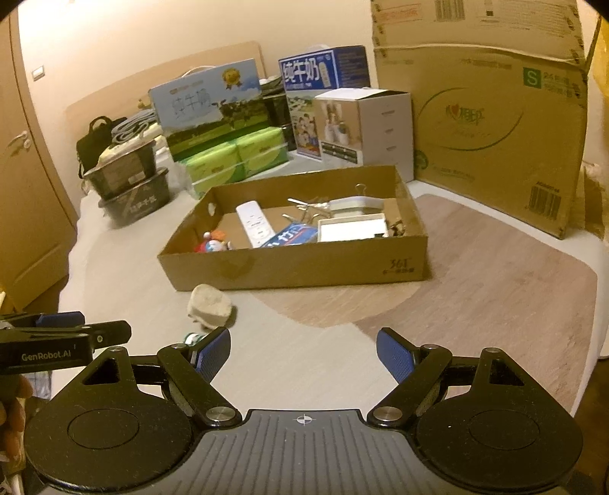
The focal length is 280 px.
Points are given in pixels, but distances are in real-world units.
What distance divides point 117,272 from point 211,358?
1.538 feet

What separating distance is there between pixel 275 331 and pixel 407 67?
481 millimetres

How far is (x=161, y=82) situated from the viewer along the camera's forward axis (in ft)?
4.215

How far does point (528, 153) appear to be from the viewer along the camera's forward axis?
30.1cm

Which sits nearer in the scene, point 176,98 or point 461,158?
point 461,158

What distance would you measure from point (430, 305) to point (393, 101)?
13.51 inches

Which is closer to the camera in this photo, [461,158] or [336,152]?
[461,158]

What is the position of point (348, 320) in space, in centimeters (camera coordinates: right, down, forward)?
(4.7, 6.0, 29.6)

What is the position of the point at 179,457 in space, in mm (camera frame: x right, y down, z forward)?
(-24, 37, 41)

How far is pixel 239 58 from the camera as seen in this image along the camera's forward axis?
4.946ft

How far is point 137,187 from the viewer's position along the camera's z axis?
0.583m

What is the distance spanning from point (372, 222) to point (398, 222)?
34mm

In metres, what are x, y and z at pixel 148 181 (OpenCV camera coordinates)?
(-0.378, -0.201, 0.597)

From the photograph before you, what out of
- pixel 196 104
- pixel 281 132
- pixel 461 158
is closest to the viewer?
pixel 461 158

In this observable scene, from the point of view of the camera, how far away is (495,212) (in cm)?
39.8

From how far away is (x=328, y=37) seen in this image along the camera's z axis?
44.16 inches

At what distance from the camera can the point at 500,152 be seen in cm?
34.3

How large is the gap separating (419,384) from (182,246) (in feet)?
1.297

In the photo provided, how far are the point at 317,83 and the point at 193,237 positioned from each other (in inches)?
16.48

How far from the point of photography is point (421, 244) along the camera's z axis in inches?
11.29

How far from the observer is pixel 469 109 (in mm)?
346

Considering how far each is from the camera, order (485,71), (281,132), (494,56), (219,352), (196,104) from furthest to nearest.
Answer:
1. (281,132)
2. (196,104)
3. (485,71)
4. (494,56)
5. (219,352)

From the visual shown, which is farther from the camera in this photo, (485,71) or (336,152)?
(336,152)
